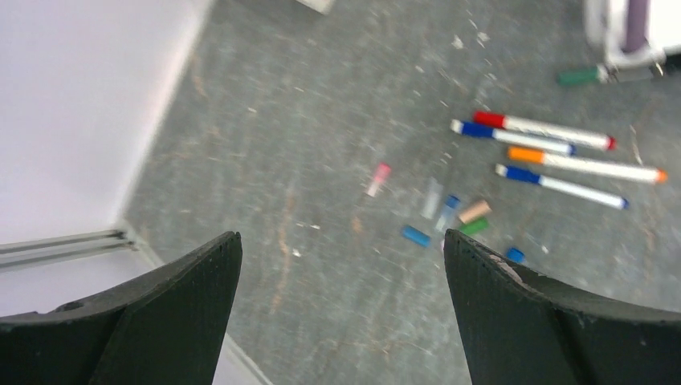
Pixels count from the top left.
Question: Between the surface at column 91, row 136 and the surface at column 383, row 269, how far is it (cm)? Just the number.
Answer: 46.9

Question: Check which of the surface at column 488, row 29 and the surface at column 90, row 204 is farther from the camera.
Answer: surface at column 90, row 204

Question: how much farther is the surface at column 181, row 153 compared to the surface at column 480, row 75
In cm, please. Just the number.
Answer: 18.9

Question: Order the surface at column 91, row 136 and the surface at column 383, row 269 by distance to the camera: which is closest?
Answer: surface at column 383, row 269

